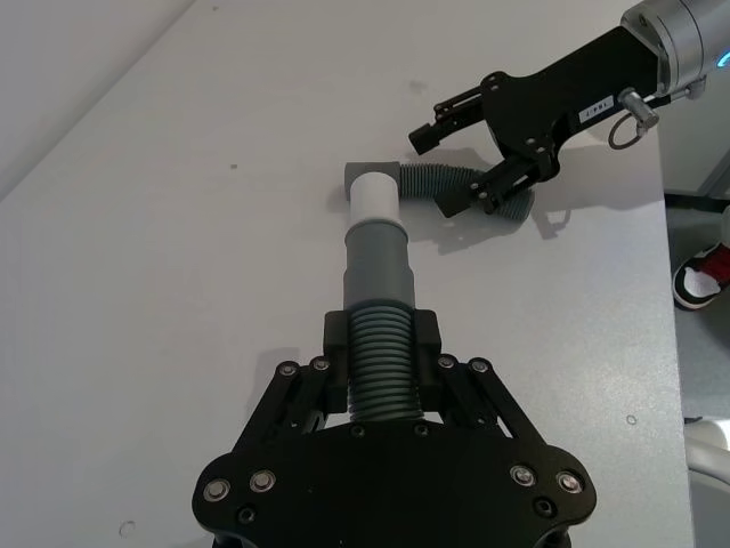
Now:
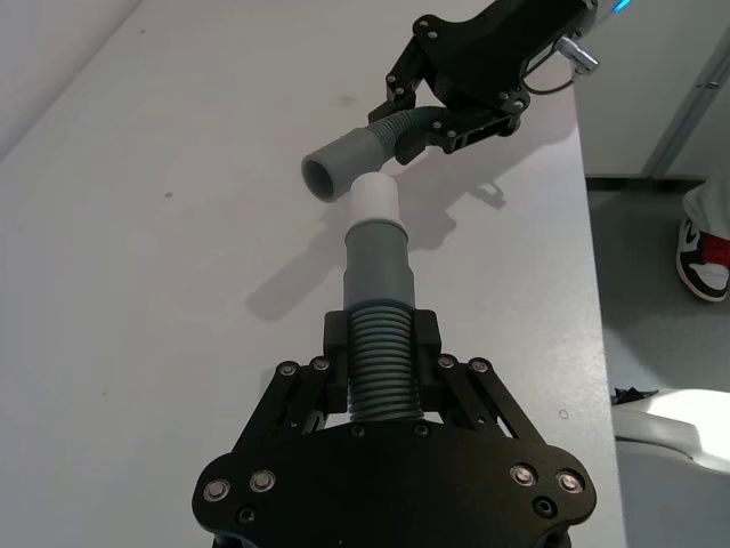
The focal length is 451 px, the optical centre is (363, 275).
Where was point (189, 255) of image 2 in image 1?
[254, 229]
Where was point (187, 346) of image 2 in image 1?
[250, 317]
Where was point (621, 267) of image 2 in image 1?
hidden
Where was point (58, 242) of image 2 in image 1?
[130, 207]
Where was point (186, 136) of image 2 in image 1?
[254, 115]
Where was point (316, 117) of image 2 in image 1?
[381, 104]
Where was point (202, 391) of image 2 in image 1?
[263, 361]
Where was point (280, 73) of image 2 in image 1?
[346, 60]
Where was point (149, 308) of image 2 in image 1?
[215, 277]
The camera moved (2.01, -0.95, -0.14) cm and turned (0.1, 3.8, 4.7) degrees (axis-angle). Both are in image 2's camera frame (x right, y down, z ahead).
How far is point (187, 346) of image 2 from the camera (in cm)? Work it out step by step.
Match in image 1: (250, 317)
Lens distortion: small
Corrected for the turn = (250, 317) rotated by (-0.1, -3.8, -4.7) degrees = (222, 329)
Shift in x = 222 − 187 = 35 px
Pixels from centre = 222 − 363 = -141 px
Depth = (focal length × move right − pixels from centre × move ahead) / shift = (451 × 2.01 − (-141) × (-0.14)) / 35 = (906.51 − 19.74) / 35 = 886.77 / 35 = 25.3 cm
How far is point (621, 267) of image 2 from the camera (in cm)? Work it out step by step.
Match in image 1: hidden, so can't triangulate
Depth ≈ 150.3 cm
